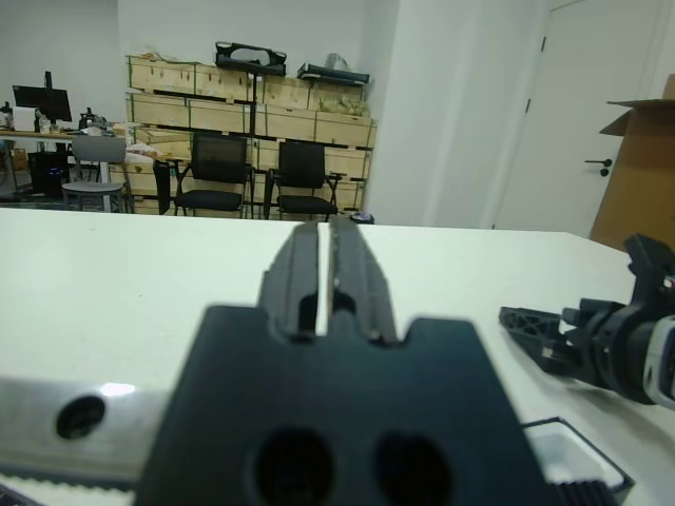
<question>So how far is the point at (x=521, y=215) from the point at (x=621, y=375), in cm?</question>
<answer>265.0</answer>
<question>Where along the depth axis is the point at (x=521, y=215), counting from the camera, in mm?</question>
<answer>2436</answer>
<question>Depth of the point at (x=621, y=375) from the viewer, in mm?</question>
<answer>207</answer>
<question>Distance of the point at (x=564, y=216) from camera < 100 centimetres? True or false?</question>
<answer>false</answer>
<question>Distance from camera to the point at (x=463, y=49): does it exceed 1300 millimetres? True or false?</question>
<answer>true</answer>
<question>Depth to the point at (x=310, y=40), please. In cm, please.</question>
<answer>286.5</answer>
